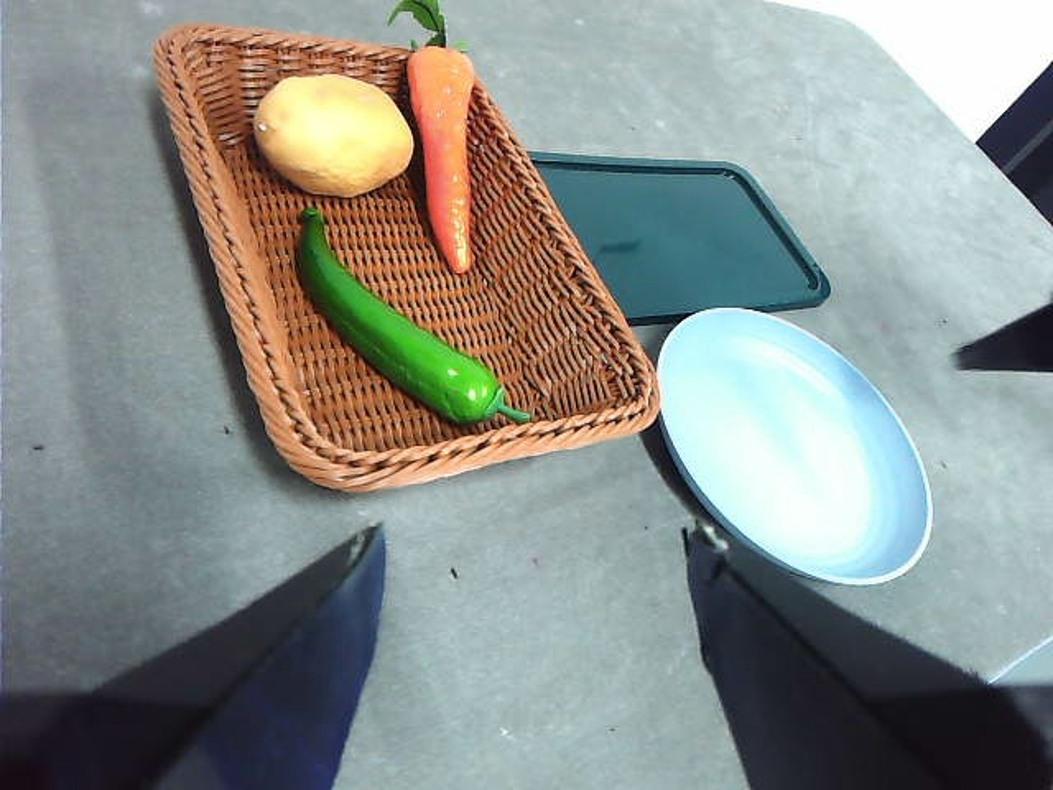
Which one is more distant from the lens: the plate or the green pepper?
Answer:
I think the plate.
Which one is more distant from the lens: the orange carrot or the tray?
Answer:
I think the tray.
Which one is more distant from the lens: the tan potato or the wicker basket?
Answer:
I think the tan potato.
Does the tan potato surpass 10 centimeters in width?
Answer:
no
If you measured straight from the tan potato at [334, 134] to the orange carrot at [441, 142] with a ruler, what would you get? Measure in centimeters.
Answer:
My estimate is 6.6 centimeters.
